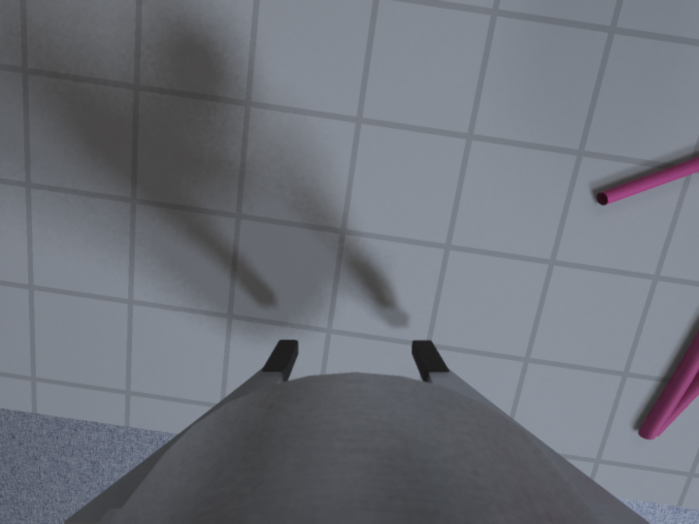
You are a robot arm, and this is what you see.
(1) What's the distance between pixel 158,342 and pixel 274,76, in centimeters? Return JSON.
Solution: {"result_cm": 15.2}
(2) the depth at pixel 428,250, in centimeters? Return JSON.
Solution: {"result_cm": 15.2}
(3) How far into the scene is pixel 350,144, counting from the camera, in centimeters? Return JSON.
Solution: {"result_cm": 14.4}
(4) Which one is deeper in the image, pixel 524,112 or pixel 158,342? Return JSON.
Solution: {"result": "pixel 158,342"}
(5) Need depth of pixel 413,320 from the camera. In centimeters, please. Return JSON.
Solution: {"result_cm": 15.8}
